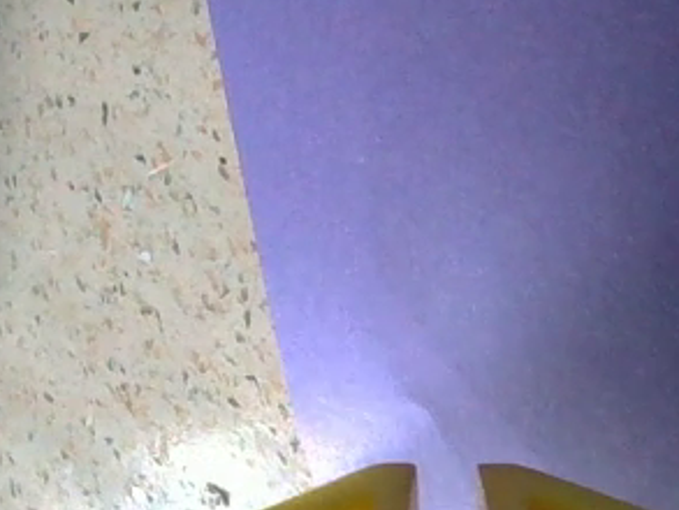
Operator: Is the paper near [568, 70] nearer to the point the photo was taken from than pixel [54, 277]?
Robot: yes
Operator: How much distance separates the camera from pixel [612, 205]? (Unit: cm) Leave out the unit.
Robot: 9.4
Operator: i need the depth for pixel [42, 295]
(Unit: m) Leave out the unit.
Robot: 0.210
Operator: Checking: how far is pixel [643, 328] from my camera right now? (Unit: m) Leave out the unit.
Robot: 0.096
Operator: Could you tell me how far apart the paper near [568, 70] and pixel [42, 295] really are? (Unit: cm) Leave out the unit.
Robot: 15.0
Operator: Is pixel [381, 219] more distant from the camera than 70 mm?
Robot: yes
